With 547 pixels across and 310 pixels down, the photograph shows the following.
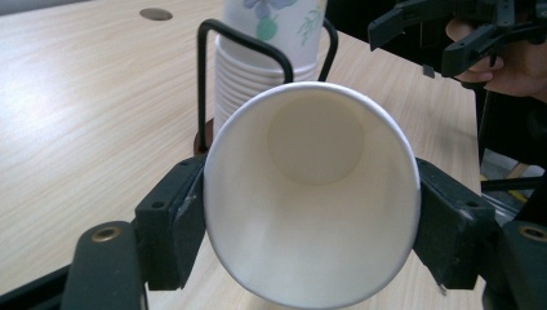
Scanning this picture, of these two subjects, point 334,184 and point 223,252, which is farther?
point 334,184

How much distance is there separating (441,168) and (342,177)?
0.269 m

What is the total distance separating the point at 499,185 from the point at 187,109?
1488 millimetres

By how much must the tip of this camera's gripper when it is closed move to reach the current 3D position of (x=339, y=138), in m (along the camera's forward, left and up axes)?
(0.000, -0.017, 0.013)

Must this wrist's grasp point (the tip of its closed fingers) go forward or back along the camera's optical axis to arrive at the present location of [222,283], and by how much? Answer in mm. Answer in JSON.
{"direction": "forward", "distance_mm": 72}

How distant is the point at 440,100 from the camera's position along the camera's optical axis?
458 mm

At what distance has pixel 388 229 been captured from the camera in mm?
86

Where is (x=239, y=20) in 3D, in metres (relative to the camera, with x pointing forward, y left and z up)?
(0.158, 0.019, 0.076)

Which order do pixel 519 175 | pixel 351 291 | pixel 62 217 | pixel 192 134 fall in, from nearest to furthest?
pixel 351 291, pixel 62 217, pixel 192 134, pixel 519 175

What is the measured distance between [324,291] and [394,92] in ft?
1.371

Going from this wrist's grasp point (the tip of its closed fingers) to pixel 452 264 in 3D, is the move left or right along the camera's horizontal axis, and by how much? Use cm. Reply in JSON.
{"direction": "right", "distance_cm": 2.8}

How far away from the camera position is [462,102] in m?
0.470

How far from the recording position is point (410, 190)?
2.88 inches

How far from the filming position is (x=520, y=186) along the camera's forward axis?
4.066 feet

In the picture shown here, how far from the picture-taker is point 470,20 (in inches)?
9.97

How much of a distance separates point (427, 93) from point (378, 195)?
450mm

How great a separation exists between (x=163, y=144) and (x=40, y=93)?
135 mm

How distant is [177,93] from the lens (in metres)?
0.314

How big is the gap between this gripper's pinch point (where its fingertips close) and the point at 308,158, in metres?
0.010

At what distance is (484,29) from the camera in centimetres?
19.7

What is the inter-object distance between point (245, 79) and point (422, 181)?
130 mm

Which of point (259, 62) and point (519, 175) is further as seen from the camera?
point (519, 175)

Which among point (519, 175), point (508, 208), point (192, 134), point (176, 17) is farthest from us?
point (519, 175)

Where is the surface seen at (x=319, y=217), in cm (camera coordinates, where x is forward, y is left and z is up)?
(10.5, -1.8, -2.4)

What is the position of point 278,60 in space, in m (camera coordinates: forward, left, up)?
(0.154, -0.003, 0.052)

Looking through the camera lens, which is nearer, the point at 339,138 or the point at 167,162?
the point at 339,138

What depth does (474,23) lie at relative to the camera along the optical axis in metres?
0.253
